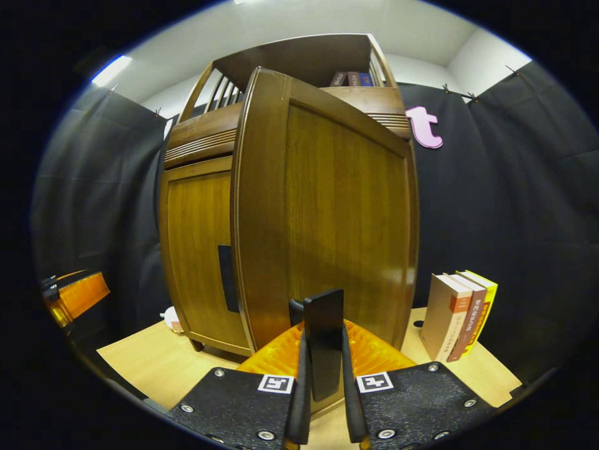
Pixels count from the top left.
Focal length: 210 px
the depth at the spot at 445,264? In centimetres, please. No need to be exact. 73 centimetres
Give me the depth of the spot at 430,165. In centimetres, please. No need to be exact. 76 centimetres
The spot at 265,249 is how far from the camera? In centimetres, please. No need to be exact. 15 centimetres
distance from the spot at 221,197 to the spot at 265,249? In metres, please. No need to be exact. 0.28 metres
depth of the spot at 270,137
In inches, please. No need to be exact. 6 inches
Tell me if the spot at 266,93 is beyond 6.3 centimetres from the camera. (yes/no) Yes
